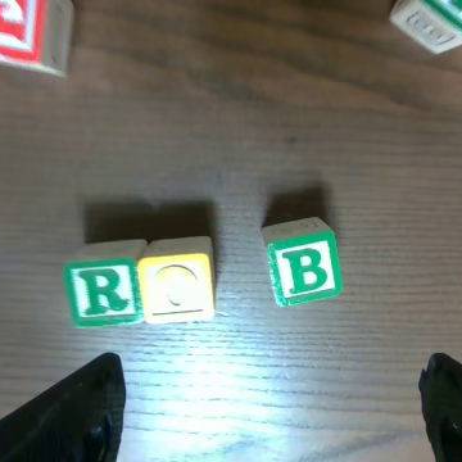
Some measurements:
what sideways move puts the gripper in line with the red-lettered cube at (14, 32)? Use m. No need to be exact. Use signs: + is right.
-0.09
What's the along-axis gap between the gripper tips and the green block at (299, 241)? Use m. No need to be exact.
0.09
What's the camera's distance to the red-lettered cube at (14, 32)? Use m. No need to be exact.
0.15
